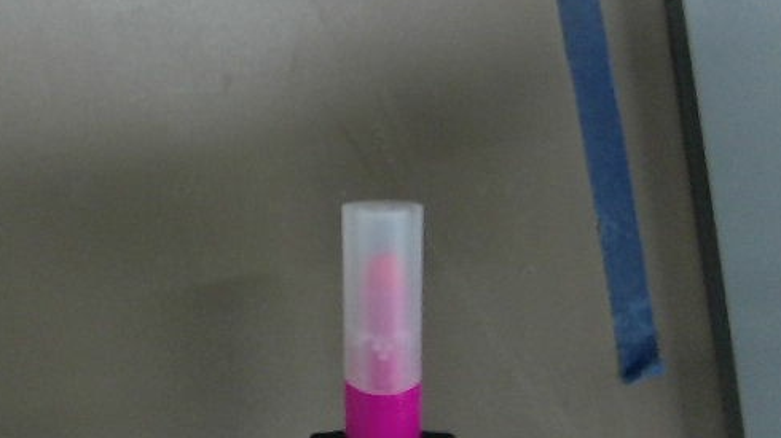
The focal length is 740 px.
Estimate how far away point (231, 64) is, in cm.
19.1
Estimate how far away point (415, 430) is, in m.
0.15
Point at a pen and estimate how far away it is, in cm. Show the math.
Pixel: (381, 233)
Endpoints: (346, 397), (419, 397)
Size in pixels = 419 - 346 = 73 px
True size: about 1.5 cm
Distance from the camera = focal length * true size / size in pixels = 740 * 1.5 / 73 = 15.2 cm
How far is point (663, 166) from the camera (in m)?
0.19
